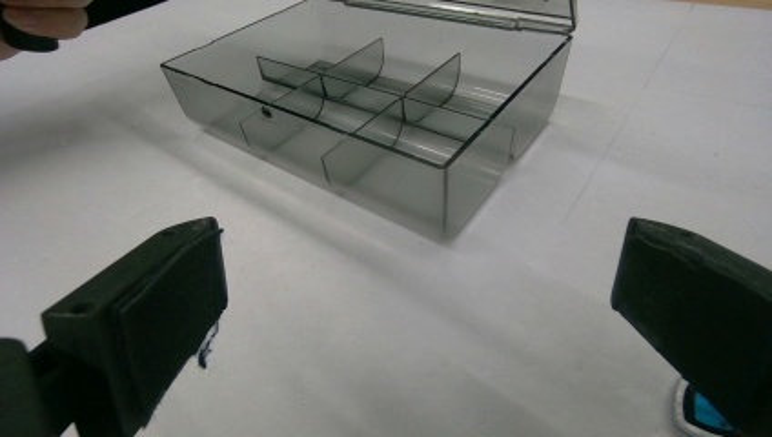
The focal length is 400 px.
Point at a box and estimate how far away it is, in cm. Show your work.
Position in the image: (328, 97)
Endpoints: (192, 119), (547, 119)
Apparent span = 547 - 192 = 355 px
Real span ≈ 19.8 cm
Depth = focal length * real span / apparent span = 400 * 19.8 / 355 = 22.3 cm
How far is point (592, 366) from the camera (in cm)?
12.3
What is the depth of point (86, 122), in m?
0.272
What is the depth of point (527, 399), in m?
0.118
